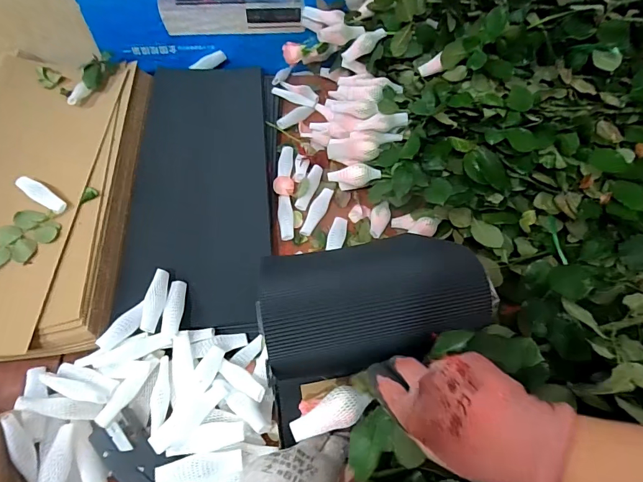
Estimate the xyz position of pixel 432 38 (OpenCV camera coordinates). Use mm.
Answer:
(196, -359, 694)

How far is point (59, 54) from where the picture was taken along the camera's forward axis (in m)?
0.81

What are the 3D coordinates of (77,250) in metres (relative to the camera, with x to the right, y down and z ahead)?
(-0.337, 0.013, 0.541)

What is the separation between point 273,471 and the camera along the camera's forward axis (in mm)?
322

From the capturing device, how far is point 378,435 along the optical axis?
0.34 m

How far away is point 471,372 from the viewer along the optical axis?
27.7 cm

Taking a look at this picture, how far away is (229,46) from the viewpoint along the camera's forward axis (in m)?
0.84

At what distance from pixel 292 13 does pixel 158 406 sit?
0.74m

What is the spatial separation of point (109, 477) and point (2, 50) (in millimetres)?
813

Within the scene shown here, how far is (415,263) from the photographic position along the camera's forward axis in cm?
38.9

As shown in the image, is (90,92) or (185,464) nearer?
(185,464)

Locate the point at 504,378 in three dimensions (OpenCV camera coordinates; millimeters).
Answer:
(131, 98, 279)

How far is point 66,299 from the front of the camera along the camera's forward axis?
0.50m

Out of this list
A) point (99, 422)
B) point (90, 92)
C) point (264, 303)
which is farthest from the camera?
point (90, 92)

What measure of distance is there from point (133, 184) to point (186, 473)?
430 millimetres

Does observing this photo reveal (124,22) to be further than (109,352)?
Yes

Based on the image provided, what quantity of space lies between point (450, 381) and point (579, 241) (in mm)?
478

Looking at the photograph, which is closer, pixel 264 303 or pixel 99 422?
pixel 264 303

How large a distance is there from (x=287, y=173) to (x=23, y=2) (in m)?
0.59

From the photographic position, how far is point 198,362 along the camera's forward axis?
0.49 metres

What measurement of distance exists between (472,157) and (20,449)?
0.68 meters

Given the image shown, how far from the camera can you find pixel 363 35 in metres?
0.70

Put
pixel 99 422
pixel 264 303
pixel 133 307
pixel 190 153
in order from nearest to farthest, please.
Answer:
pixel 264 303 → pixel 99 422 → pixel 133 307 → pixel 190 153
